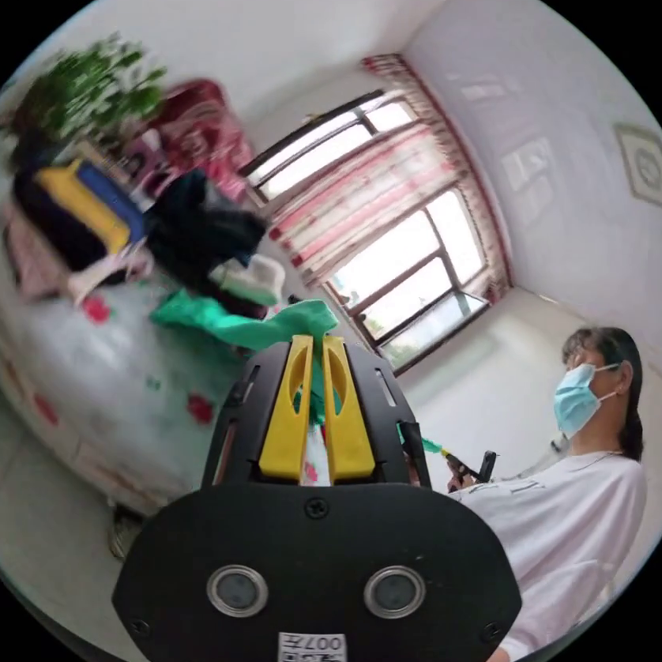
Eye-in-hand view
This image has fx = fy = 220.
Measured from the camera, is the spot at pixel x=404, y=191 farther than the spot at pixel x=184, y=227? (yes/no) -> Yes.
Measured from the camera, is the spot at pixel x=391, y=279 farther than the spot at pixel x=362, y=152? (yes/no) -> Yes.
Measured from the camera, is the spot at pixel x=465, y=450 farther than the spot at pixel x=447, y=275? (yes/no) -> No.
How far is the spot at pixel x=475, y=422 from me, looking through this camera? Roughly is fine. Don't use digits. -> One hundred seventy-eight centimetres.
distance the spot at pixel x=447, y=275 and the spot at pixel x=465, y=450
Roughly is fine. Don't use digits. -> Two hundred nine centimetres.
